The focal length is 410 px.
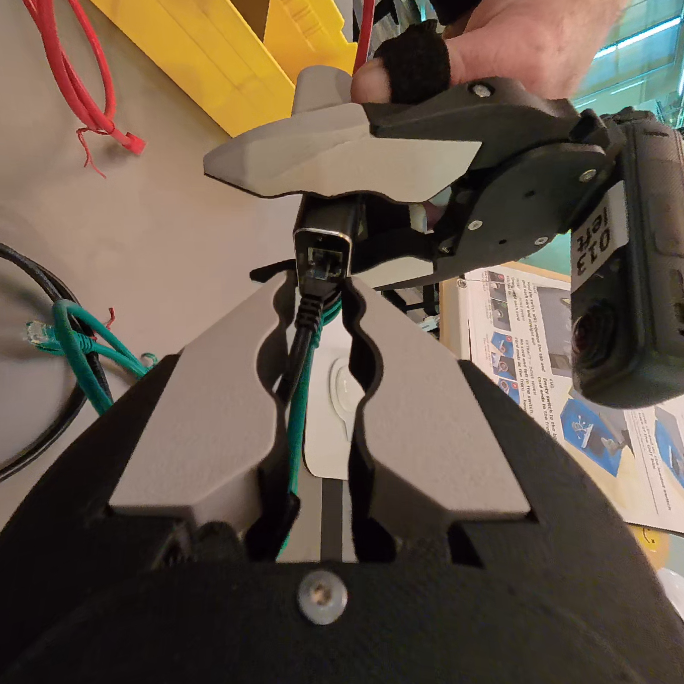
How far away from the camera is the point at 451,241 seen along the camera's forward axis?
0.614 feet

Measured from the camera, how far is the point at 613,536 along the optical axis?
0.064 m

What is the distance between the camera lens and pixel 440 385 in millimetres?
89

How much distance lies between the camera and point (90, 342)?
24.6 cm

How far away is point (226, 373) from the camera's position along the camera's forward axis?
8.8 cm

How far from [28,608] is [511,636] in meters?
0.059

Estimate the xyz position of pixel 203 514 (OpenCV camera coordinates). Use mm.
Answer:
(-22, 27, 64)

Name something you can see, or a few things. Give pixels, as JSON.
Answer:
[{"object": "black cord", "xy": [302, 337]}]

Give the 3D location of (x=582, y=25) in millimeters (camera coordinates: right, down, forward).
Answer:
(90, -120, 152)

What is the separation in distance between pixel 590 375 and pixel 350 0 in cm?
119.2

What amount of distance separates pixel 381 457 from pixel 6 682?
0.054 metres

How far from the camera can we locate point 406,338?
10.3cm

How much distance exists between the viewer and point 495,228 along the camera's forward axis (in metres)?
0.177

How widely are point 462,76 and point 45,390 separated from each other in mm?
275

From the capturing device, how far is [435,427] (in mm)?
79
